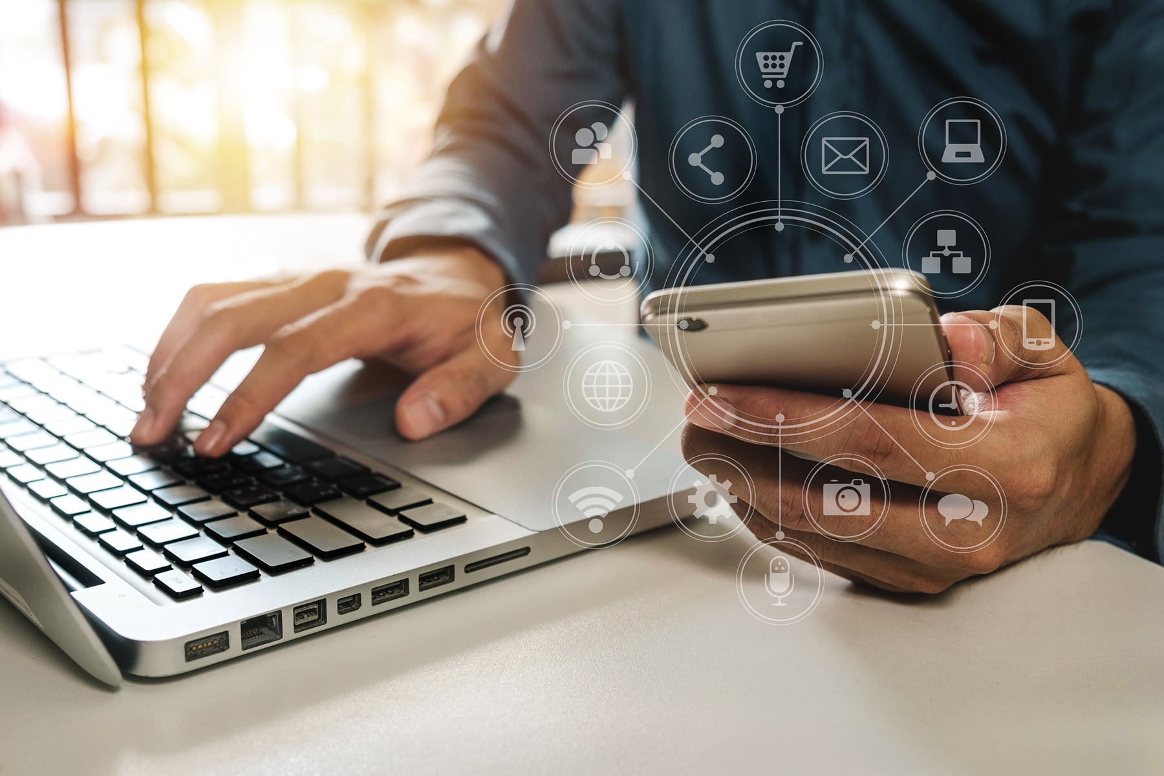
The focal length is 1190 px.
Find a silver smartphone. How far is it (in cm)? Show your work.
Location: (810, 335)
Opposite edges: (643, 321), (948, 347)
Span in the image = sqrt((948 - 643)^2 + (347 - 321)^2) = 306 px
Actual span: about 11.8 cm
Distance = focal length * actual span / span in the image = 1190 * 11.8 / 306 = 45.9 cm
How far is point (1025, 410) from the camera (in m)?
0.530
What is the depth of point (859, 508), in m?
0.528
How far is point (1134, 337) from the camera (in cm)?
65.2
